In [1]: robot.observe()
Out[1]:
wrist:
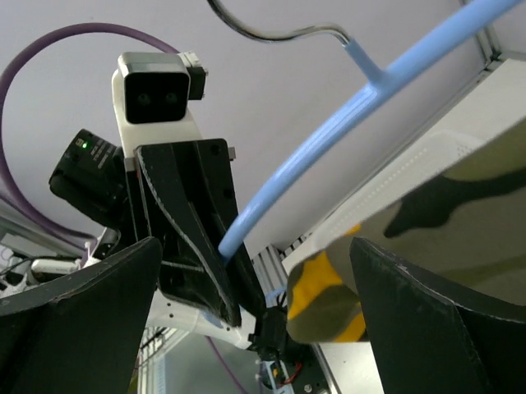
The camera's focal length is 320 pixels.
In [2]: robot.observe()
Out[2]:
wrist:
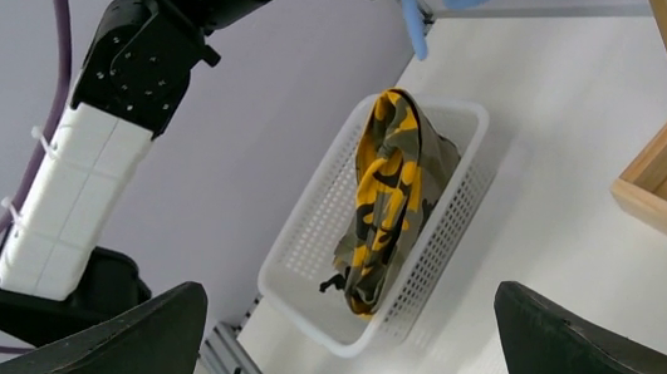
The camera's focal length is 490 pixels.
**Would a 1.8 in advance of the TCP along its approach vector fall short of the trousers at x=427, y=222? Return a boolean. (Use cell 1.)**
false

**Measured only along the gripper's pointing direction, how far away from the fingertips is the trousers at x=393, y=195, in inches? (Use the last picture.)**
About 10.6 in.

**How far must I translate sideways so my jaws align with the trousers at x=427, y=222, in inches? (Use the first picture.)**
My estimate is 4.0 in to the right.

